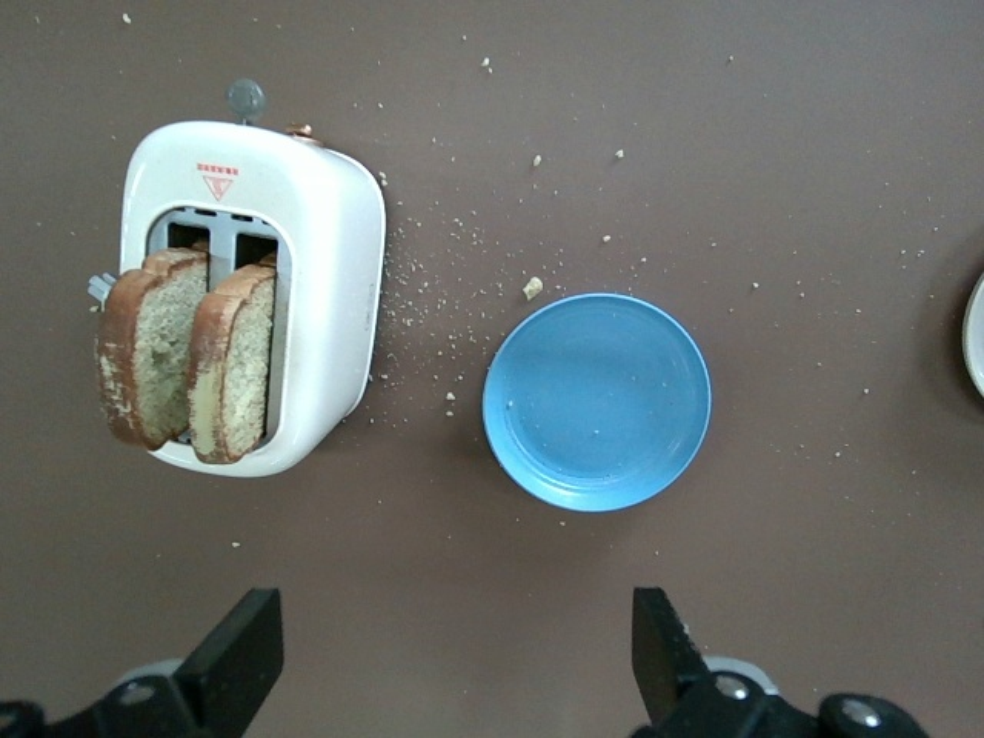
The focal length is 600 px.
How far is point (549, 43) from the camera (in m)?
0.470
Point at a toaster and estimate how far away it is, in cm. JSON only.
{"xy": [248, 188], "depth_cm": 34.4}
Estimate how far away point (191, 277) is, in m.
0.344
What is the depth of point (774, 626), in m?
0.594
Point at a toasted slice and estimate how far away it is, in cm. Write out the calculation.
Pixel: (145, 323)
Endpoints: (133, 444), (161, 250)
Apparent size = sqrt((161 - 133)**2 + (444 - 250)**2) = 196 px
Real size ~ 10.7 cm
Distance = focal length * real size / apparent size = 600 * 10.7 / 196 = 32.8 cm
